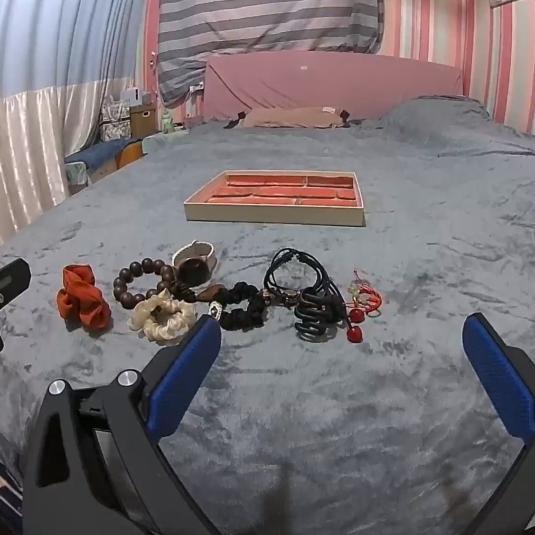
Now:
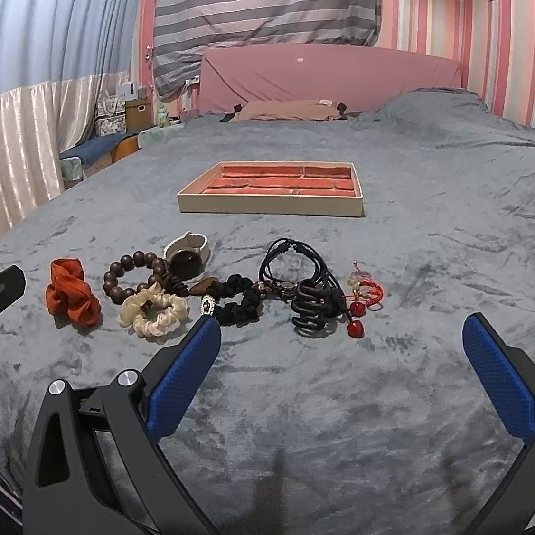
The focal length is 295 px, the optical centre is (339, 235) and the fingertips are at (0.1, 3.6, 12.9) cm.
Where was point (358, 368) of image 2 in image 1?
[356, 370]
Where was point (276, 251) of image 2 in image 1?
[280, 260]
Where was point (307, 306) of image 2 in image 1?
[309, 312]
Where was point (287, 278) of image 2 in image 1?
[291, 285]
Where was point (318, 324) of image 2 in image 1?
[320, 329]
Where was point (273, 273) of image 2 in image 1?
[277, 281]
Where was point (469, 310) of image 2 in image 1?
[464, 317]
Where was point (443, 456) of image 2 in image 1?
[435, 454]
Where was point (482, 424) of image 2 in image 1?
[473, 424]
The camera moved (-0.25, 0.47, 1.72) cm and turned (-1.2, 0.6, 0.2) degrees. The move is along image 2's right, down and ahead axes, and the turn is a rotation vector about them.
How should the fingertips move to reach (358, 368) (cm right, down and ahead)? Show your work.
In image 1: (356, 370)
Lens distortion: small
With the camera's turn undone = (356, 370) rotated by (1.2, -0.6, -0.2) degrees = (353, 362)
Disparity in y = 362 - 368 = -6 px, too small to triangulate
Depth by eye: about 23.0 cm
Right of the camera: about 1.7 cm
Down from the camera: about 11.2 cm
Offset = (right, down, depth) - fingertips = (1.7, 11.2, 23.0) - (0.1, 3.6, 12.9) = (1.6, 7.6, 10.1) cm
Between the fingers? no
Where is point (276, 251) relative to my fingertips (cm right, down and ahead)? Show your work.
In image 1: (280, 260)
Lens distortion: small
With the camera's turn undone = (280, 260) rotated by (1.2, -0.6, -0.2) degrees = (277, 254)
Disparity in y = 254 - 251 = 3 px, too small to triangulate
Depth by eye: about 29.2 cm
Right of the camera = (x - centre x) * depth / focal length = (276 - 339) * 29.2 / 295 = -6.2 cm
Down from the camera = (y - centre y) * depth / focal length = (251 - 235) * 29.2 / 295 = 1.6 cm
Offset = (right, down, depth) - fingertips = (-6.2, 1.6, 29.2) - (0.1, 3.6, 12.9) = (-6.3, -2.0, 16.3) cm
Between the fingers? no
